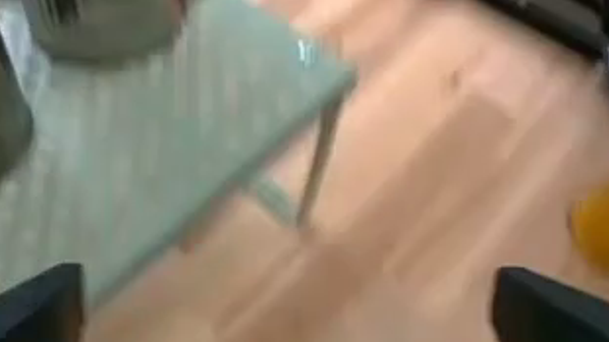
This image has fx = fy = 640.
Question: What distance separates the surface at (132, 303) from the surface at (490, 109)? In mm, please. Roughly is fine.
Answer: approx. 310 millimeters

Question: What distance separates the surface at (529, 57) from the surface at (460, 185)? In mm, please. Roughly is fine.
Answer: approx. 158 millimeters

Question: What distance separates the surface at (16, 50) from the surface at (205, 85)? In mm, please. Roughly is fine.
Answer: approx. 90 millimeters

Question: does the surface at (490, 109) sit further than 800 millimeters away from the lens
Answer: no

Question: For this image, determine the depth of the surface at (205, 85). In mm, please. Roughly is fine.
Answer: approx. 297 millimeters

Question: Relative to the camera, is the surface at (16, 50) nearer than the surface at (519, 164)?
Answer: yes

